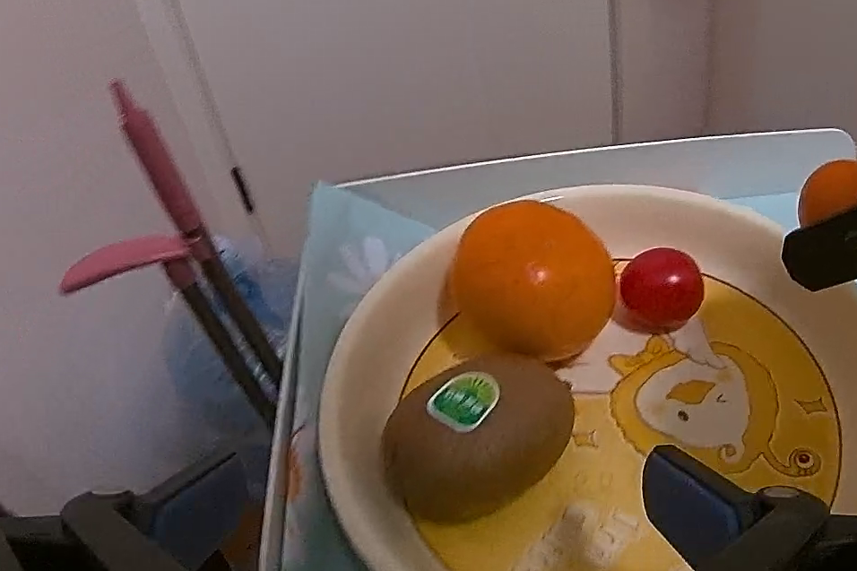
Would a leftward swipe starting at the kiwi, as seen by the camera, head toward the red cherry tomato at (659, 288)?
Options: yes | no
no
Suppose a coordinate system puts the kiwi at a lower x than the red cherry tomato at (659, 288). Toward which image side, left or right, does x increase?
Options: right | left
right
